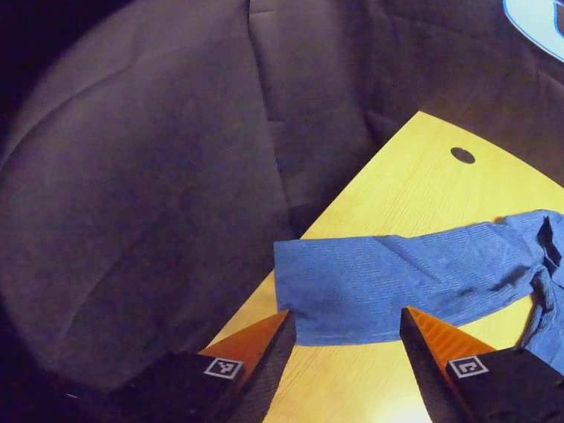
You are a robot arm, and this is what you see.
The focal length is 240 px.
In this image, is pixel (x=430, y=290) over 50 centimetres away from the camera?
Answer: no
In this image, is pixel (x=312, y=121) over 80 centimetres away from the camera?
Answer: no
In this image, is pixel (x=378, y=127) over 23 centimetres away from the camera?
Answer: yes
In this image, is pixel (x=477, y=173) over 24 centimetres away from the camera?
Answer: yes
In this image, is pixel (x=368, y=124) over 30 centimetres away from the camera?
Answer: yes
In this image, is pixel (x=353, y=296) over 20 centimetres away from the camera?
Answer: yes
